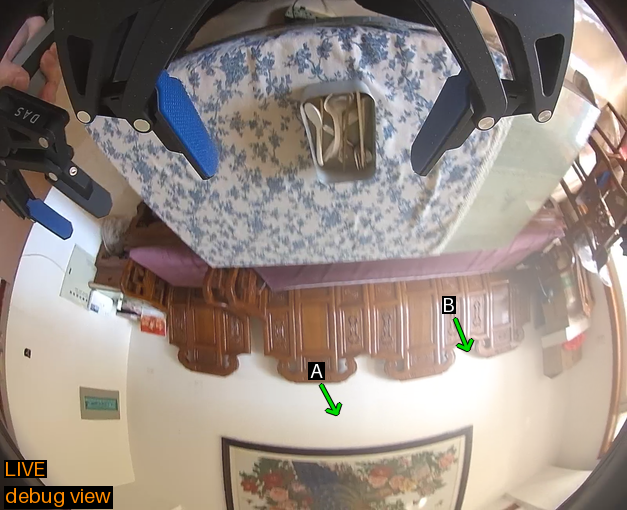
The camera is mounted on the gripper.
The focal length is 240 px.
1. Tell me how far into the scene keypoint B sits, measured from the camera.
About 138 centimetres from the camera.
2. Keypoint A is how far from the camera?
It's about 131 centimetres away.
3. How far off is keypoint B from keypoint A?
Around 104 centimetres, point to point.
